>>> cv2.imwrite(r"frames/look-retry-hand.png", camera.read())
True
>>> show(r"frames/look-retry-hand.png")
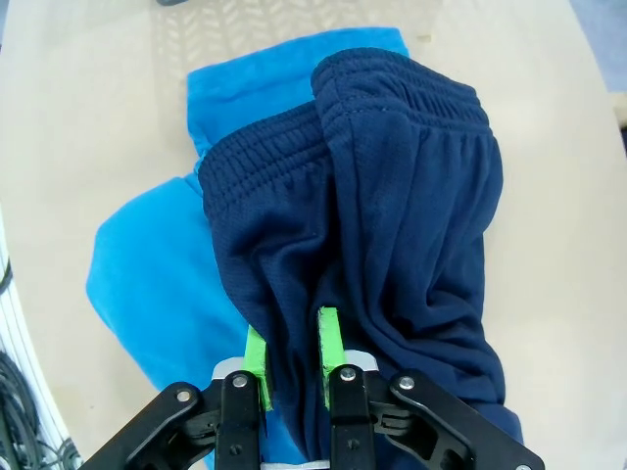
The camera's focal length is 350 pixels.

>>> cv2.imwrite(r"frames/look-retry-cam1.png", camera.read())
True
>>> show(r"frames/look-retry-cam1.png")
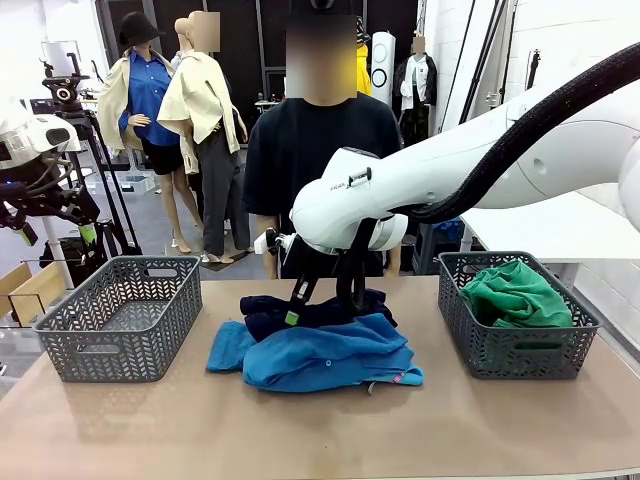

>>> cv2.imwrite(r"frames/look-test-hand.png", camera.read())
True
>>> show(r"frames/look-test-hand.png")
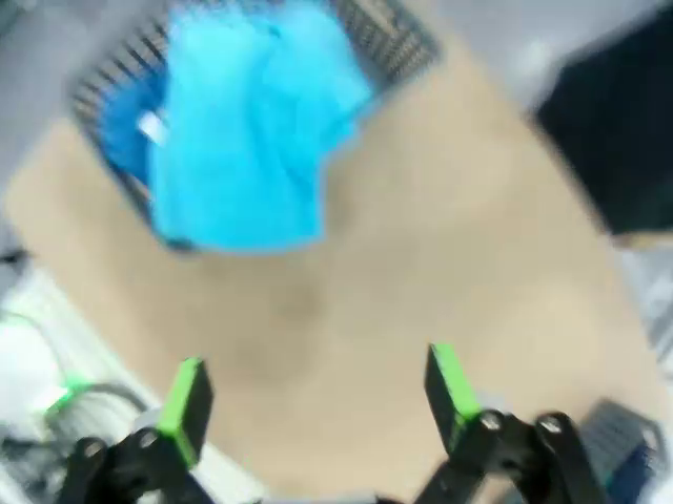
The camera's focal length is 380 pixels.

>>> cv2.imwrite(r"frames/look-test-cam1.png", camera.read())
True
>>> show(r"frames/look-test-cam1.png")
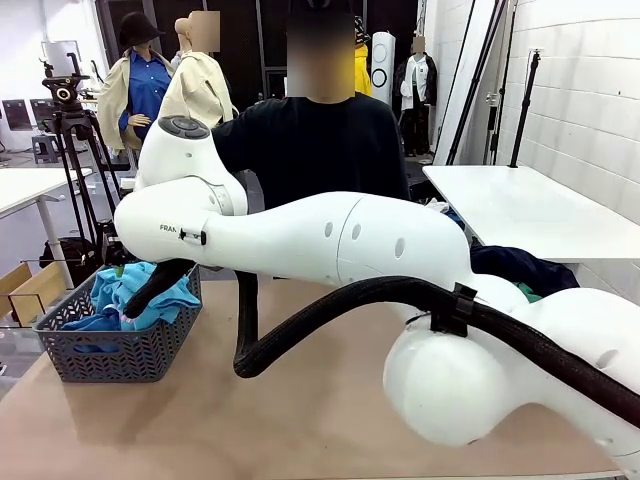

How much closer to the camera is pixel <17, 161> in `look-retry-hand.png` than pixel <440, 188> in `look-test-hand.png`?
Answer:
7.6 inches
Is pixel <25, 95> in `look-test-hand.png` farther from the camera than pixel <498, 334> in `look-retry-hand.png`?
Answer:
Yes
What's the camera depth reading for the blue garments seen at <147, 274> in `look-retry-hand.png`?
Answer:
7.1 inches
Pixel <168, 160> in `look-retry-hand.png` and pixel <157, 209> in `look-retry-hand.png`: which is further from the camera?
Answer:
Pixel <168, 160> in `look-retry-hand.png`
